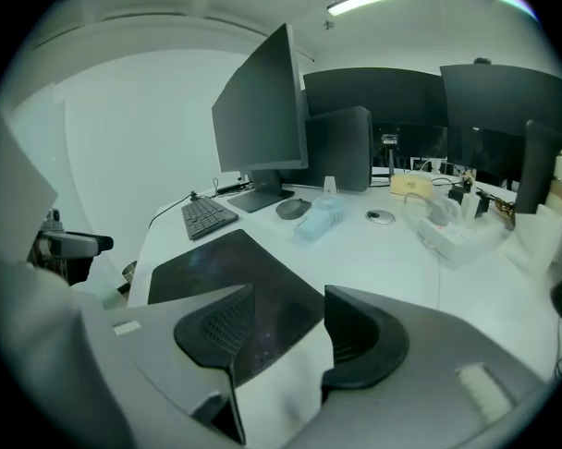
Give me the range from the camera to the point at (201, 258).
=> 0.237m
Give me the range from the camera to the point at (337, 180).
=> 0.404m
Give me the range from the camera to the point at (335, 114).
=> 0.306m
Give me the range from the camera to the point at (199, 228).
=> 0.323m
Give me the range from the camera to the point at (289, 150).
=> 0.253m
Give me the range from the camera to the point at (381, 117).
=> 0.360m
